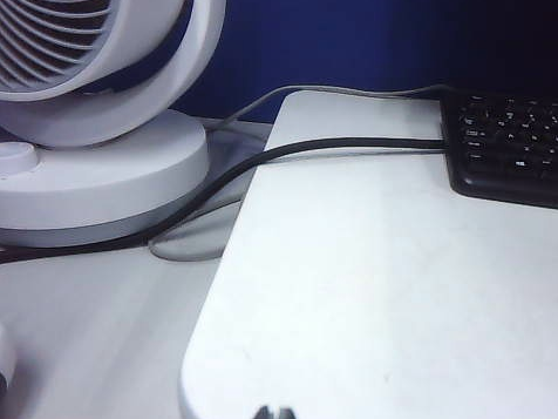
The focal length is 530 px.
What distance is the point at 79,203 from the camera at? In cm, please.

38.4 cm, roughly.

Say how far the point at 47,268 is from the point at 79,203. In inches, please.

The distance is about 1.9 in.

